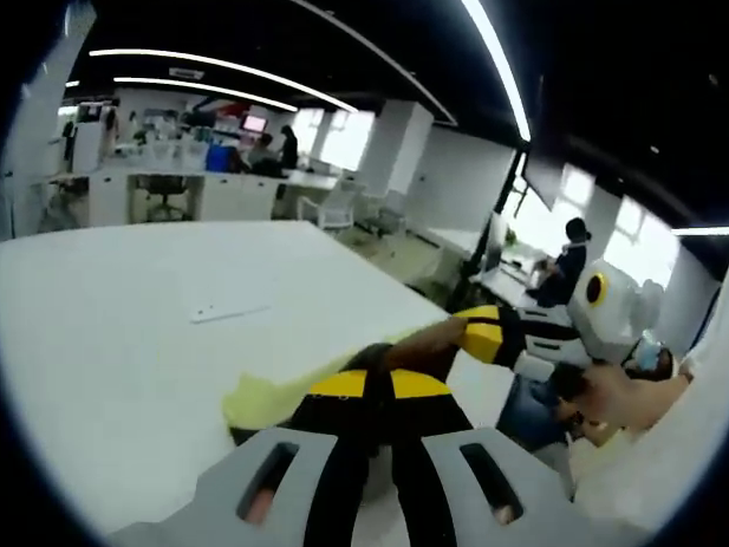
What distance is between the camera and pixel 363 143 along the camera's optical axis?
514.0cm

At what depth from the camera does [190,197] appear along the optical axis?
86.94 inches

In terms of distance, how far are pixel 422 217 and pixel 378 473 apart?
5.035m

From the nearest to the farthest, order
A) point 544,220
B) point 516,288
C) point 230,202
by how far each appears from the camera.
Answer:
point 516,288, point 230,202, point 544,220

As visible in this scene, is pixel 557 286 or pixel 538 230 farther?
pixel 538 230

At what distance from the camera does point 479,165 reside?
4.130 meters

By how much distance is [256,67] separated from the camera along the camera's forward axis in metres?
3.231

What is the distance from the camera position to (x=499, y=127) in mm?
3605

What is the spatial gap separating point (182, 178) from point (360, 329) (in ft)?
10.340

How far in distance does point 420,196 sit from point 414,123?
1.573 metres

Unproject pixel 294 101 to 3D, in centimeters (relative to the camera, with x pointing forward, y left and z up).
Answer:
(540.7, 195.3, 460.5)

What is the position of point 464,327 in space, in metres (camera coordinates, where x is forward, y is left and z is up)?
(0.192, -0.082, -0.046)

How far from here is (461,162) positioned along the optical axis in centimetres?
433.3

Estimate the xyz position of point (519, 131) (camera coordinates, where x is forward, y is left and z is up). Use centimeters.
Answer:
(334.2, -276.6, 254.0)

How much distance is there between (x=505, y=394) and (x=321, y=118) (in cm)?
693.7

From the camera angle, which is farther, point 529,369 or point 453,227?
point 453,227

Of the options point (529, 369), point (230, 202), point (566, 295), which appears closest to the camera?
point (529, 369)

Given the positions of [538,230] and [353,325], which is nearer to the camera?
[353,325]

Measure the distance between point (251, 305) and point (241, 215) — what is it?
6.667 feet

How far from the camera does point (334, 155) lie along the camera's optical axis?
557.5 cm

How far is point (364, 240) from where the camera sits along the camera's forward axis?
3.981m

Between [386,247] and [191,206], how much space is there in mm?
2900

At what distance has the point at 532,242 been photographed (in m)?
3.721
